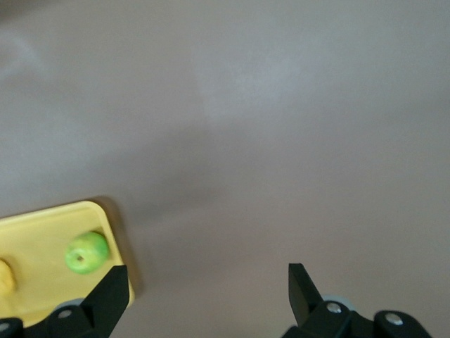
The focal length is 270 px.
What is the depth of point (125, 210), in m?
0.60
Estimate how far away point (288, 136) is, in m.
0.56
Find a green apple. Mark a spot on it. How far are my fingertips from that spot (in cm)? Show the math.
Where the fingertips would meet: pixel (208, 269), depth ≈ 16.4 cm
Green apple: pixel (88, 251), depth ≈ 54.5 cm
Ahead = object depth − fingertip depth = 54.5 − 16.4 = 38.1 cm
Right of the fingertips ≈ -26.9 cm
Down from the fingertips ≈ 10.5 cm
Straight-line distance = √(ahead² + right² + down²) = √(38.1² + (-26.9)² + 10.5²) = 47.8 cm
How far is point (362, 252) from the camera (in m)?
0.62
